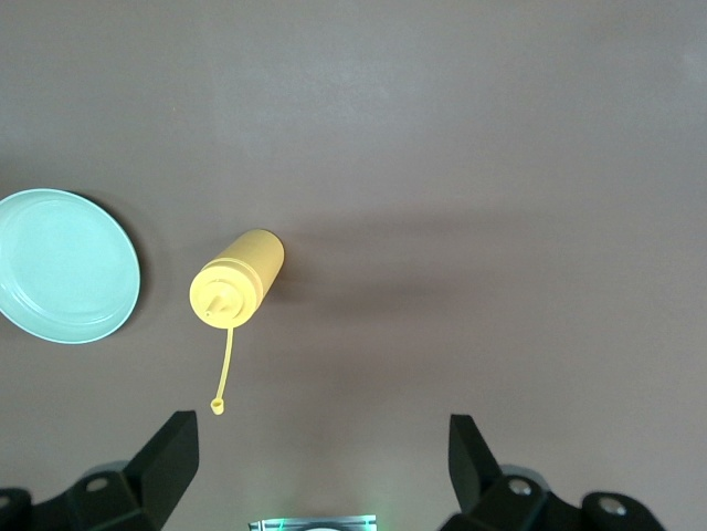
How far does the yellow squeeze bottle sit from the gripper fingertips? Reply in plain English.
Roughly 24.3 centimetres.

